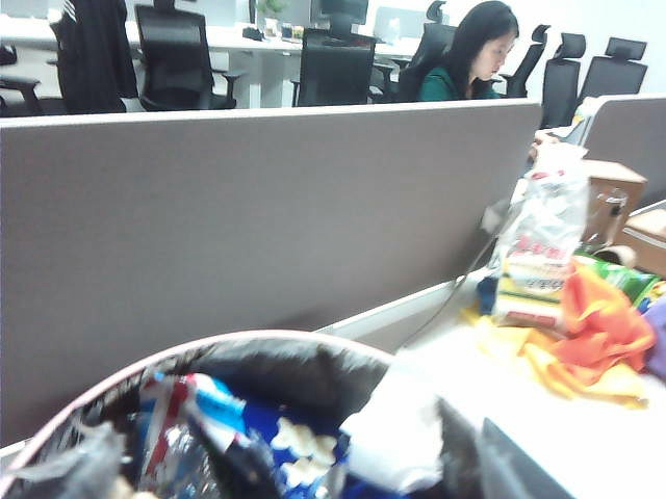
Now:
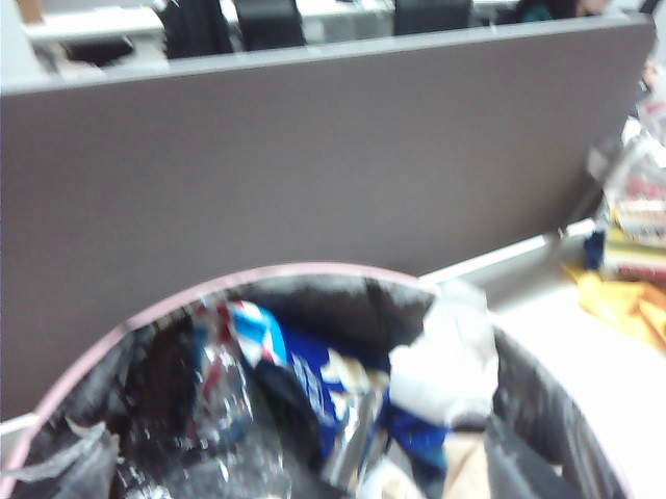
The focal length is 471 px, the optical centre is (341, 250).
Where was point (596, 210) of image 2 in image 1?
[488, 261]
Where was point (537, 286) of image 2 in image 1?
[441, 329]
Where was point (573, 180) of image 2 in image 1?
[469, 234]
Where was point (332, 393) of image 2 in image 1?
[286, 464]
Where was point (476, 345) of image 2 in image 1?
[423, 411]
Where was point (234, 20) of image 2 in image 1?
[136, 41]
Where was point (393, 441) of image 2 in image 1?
out of view
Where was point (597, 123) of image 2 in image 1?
[491, 185]
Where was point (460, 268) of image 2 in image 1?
[373, 313]
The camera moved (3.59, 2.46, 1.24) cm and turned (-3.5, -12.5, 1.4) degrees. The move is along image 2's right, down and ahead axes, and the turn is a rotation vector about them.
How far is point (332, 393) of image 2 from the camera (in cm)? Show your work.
In image 1: (286, 464)
Lens distortion: small
Corrected for the turn = (286, 464) rotated by (3.5, 12.5, -1.4) degrees = (394, 430)
Parallax in x = 394 − 332 = 62 px
Pixels from centre = 394 − 341 = 53 px
Depth = (focal length × move right − pixels from centre × move ahead) / parallax = (471 × 3.59 − 53 × 1.24) / 62 = (1690.89 − 65.72) / 62 = 1625.17 / 62 = 26.2 cm
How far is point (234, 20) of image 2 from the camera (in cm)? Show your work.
In image 1: (136, 41)
Lens distortion: small
Corrected for the turn = (136, 41) rotated by (3.5, 12.5, -1.4) degrees = (240, 25)
Parallax in x = 240 − 234 = 6 px, too small to triangulate
Depth by eye ≈ 269.8 cm
